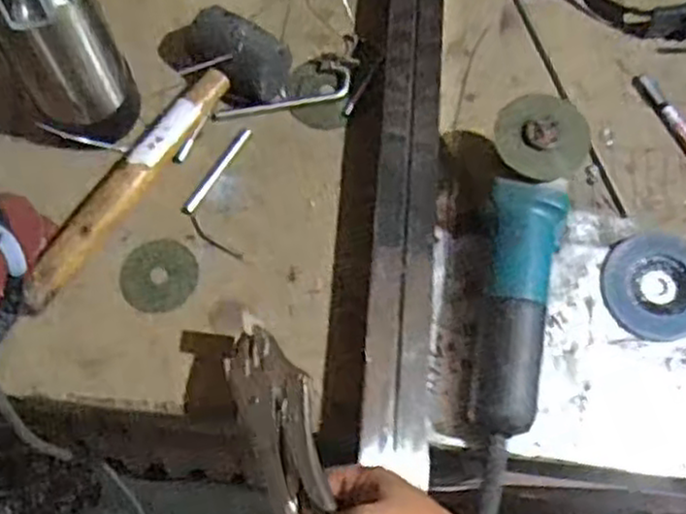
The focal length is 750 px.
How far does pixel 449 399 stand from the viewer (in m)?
0.643

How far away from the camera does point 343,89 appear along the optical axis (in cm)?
73.9

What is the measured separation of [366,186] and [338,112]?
0.104 m

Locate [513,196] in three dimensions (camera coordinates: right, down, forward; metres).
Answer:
(0.142, -0.051, 0.629)

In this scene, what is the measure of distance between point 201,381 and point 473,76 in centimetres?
39.7

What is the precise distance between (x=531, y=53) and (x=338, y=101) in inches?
7.84

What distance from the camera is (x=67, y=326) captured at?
657 millimetres

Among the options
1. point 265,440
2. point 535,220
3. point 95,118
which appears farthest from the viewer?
point 95,118

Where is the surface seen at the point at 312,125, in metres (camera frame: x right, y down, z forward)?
(-0.029, -0.128, 0.729)

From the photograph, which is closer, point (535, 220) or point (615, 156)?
point (535, 220)

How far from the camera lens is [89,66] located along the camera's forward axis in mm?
638

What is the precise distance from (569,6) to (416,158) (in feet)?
0.781

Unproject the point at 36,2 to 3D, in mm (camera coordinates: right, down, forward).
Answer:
(-224, -186, 540)

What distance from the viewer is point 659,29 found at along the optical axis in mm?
730

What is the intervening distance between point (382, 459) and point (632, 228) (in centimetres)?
31.3

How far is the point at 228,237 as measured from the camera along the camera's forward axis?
689mm

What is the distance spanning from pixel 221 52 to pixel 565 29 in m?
0.341

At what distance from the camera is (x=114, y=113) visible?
2.308 ft

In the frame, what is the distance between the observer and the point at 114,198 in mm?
669

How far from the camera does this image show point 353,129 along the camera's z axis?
2.342ft

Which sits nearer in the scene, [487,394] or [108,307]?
[487,394]

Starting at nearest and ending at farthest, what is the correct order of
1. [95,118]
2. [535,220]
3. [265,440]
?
[265,440]
[535,220]
[95,118]

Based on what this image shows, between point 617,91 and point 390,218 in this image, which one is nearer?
point 390,218
